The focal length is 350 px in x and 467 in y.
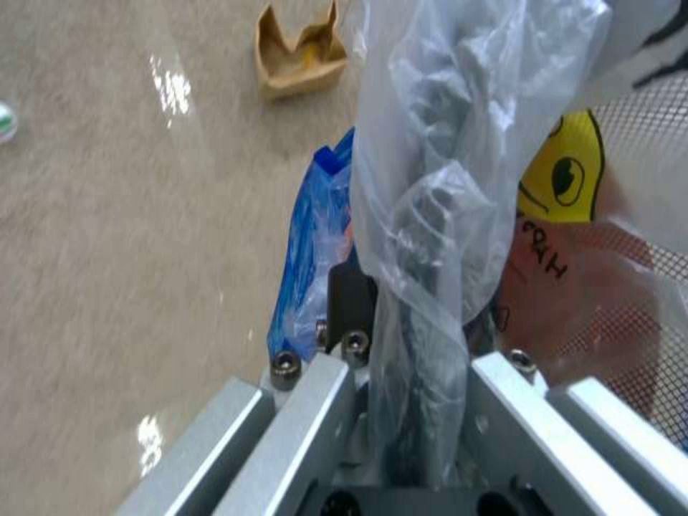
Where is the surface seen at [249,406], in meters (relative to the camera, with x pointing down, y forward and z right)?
(0.024, 0.076, -0.020)

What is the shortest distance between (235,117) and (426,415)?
0.509 metres

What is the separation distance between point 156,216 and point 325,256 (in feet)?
1.281

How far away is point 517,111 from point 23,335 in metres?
0.512

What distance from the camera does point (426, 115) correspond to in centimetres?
7.8

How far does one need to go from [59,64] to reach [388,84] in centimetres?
58.0

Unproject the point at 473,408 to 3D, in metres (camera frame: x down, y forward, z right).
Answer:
(0.028, 0.086, 0.032)

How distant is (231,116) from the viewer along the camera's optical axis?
52.2 centimetres

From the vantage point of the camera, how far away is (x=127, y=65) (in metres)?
0.497

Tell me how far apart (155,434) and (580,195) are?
1.446 ft

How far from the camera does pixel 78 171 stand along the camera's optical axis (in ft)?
1.463

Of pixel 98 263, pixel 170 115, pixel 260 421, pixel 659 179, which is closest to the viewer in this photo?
pixel 260 421

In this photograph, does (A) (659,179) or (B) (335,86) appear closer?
(A) (659,179)

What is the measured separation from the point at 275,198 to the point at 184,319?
0.173 m

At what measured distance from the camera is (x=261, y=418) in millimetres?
79

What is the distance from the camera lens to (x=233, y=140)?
1.686ft

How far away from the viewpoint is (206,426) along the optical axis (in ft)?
0.234

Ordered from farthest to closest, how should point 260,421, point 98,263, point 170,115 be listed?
point 170,115
point 98,263
point 260,421

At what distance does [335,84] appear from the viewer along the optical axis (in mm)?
581

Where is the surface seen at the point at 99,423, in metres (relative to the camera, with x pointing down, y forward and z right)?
(0.140, 0.389, -0.272)

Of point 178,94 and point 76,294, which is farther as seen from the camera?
point 178,94

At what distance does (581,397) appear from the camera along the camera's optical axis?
0.076 m

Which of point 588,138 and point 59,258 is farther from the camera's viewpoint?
point 59,258
